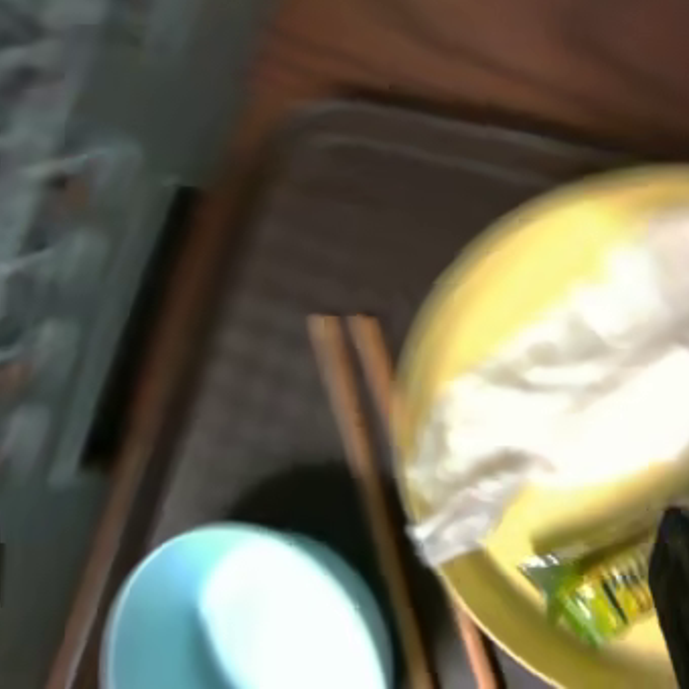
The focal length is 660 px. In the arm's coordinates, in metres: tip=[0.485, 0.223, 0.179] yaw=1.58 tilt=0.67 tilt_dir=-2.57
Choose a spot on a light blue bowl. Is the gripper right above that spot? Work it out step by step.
Light blue bowl: at (246, 608)
Where the gripper would land: (495, 462)
Gap right in the picture ~ -0.111 m
Gap up in the picture ~ -0.070 m
Picture right, in the arm's axes = (cos(yaw), sin(yaw)) = (cos(1.58), sin(1.58)) = (-0.009, 1.000)
Picture up, in the arm's axes = (-sin(yaw), cos(yaw)) = (-1.000, -0.009)
Move = gap right * picture right + gap up * picture up = -0.111 * (-0.009, 1.000) + (-0.070) * (-1.000, -0.009) = (0.071, -0.110) m
Target = tip + move = (0.485, 0.223) + (0.071, -0.110) = (0.556, 0.113) m
Length of the move = sqrt(0.071**2 + (-0.110)**2) = 0.131 m
Lined up (within 0.02 m)? 0.131 >= 0.02, so no
